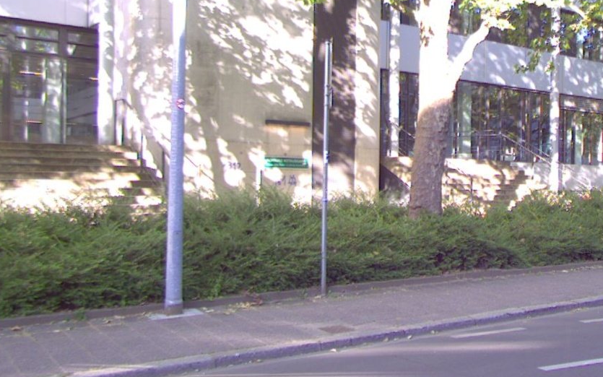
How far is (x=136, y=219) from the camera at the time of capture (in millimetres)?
9740

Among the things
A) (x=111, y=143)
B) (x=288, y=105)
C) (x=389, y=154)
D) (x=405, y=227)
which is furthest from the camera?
(x=389, y=154)

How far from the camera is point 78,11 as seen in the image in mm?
20679

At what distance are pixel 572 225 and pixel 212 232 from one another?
22.5ft

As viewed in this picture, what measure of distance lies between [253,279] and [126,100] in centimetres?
969

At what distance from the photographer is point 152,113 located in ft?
56.9

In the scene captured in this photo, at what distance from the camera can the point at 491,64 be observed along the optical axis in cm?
2852

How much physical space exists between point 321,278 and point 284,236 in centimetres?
74

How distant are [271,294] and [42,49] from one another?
15.0 m

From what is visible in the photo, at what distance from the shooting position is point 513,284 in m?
10.1

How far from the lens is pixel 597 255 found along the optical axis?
41.8ft

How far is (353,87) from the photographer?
19.4 m

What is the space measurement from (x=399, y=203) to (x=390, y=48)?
1006cm

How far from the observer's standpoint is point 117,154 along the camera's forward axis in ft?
55.2

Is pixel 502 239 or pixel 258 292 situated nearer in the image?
pixel 258 292

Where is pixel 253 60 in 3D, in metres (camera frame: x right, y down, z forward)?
(-1.11, -3.01, 17.90)

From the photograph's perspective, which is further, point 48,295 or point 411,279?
point 411,279

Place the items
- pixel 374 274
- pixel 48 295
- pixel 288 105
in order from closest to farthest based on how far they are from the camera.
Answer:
pixel 48 295 < pixel 374 274 < pixel 288 105

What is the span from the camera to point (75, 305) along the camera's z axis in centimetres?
822

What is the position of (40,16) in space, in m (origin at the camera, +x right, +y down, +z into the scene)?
(-6.72, -4.34, 20.20)

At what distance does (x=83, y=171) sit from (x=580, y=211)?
1024 cm

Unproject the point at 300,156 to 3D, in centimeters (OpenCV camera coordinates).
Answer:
(2, -79, 1862)
